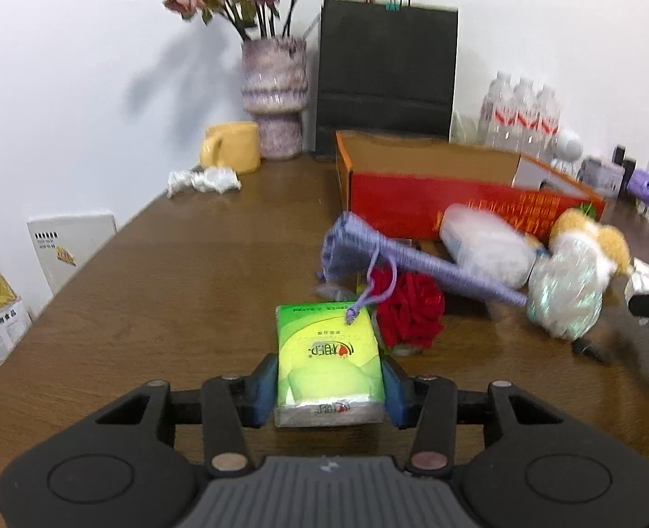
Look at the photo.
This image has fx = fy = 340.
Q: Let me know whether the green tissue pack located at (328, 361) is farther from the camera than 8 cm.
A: Yes
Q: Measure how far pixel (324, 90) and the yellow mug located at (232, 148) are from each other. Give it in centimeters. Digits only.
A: 20.1
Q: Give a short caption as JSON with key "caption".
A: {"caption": "A robot gripper around a green packet on a cluttered wooden table"}
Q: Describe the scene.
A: A black gripper is positioned around a green packet on a cluttered brown wooden table. Around it are a purple drawstring item, a red flower, a red open box and some clear plastic-wrapped things. Further back are a yellow mug, a vase of flowers, a black paper bag and water bottles against a white wall.
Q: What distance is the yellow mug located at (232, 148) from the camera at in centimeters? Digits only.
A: 52.8
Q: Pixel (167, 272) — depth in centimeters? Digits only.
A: 29.0
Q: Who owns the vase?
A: Can't tell from the photo.
